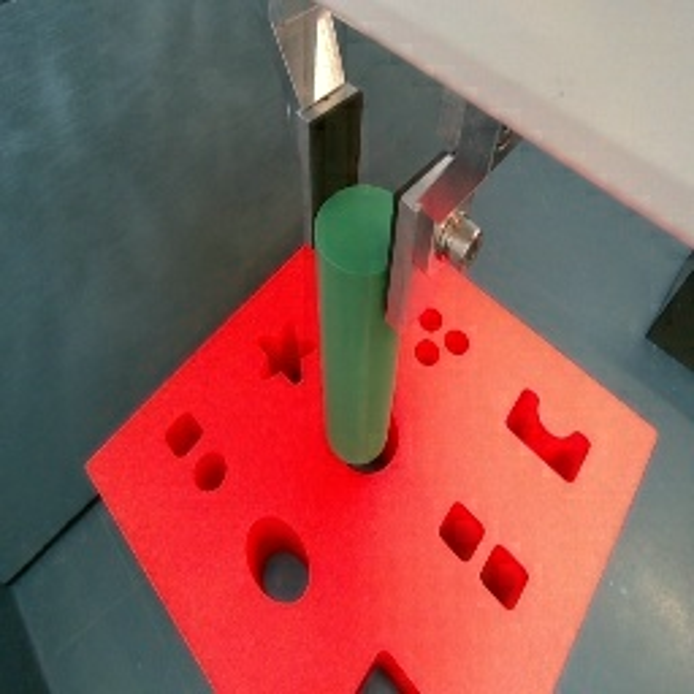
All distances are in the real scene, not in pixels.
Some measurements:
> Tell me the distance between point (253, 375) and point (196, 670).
Around 0.127 meters.
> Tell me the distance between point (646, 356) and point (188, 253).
Around 0.344 meters.
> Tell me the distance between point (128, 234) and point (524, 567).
Around 0.274 meters.
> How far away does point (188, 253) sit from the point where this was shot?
Around 0.293 meters.
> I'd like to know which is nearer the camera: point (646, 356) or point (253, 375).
Point (253, 375).
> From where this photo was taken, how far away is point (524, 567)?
Around 0.207 meters.
